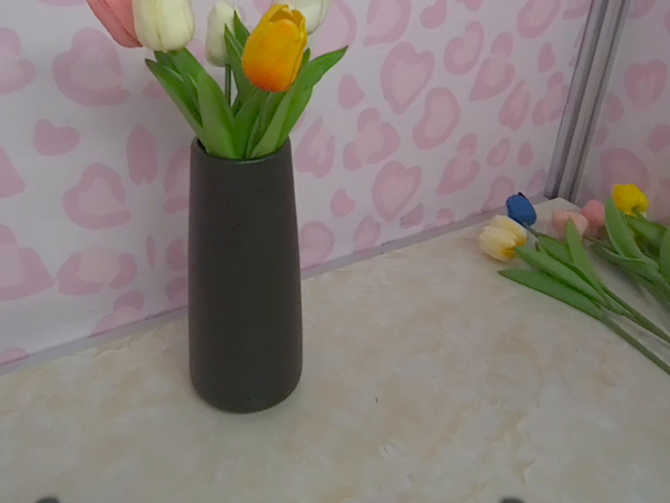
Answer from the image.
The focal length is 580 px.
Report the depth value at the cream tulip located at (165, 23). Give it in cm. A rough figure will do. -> approximately 33 centimeters
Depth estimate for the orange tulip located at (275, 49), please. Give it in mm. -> approximately 302 millimeters
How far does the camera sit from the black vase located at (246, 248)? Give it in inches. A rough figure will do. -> approximately 16 inches
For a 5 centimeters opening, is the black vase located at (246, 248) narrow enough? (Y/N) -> N
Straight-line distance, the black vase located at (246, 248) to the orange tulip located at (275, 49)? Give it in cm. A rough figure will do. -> approximately 15 centimeters
